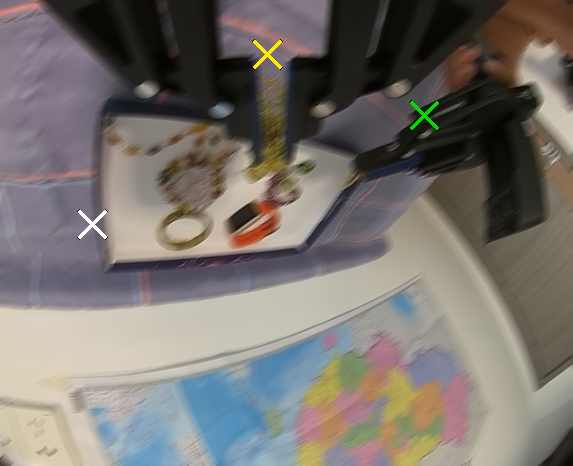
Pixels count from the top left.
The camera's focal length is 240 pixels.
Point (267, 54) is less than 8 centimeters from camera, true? No.
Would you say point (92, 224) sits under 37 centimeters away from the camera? Yes.
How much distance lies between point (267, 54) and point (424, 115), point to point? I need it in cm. About 13.0 centimeters.
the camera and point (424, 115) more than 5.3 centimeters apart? Yes.
